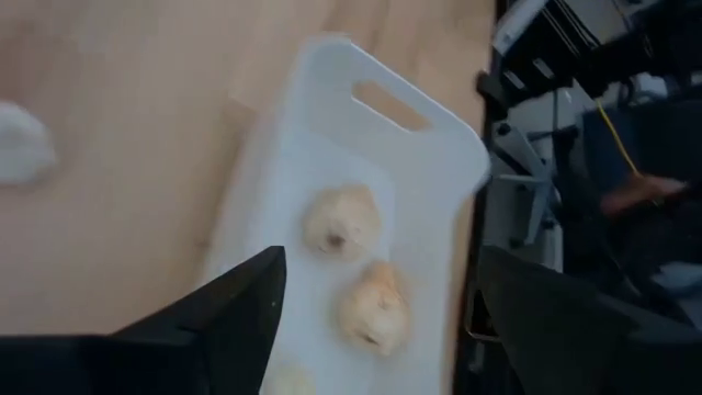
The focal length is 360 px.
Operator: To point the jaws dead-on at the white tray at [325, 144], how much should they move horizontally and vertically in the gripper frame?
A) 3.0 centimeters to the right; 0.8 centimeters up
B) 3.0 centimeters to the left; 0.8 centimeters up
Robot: B) 3.0 centimeters to the left; 0.8 centimeters up
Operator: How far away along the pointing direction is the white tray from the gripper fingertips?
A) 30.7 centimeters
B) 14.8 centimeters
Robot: B) 14.8 centimeters
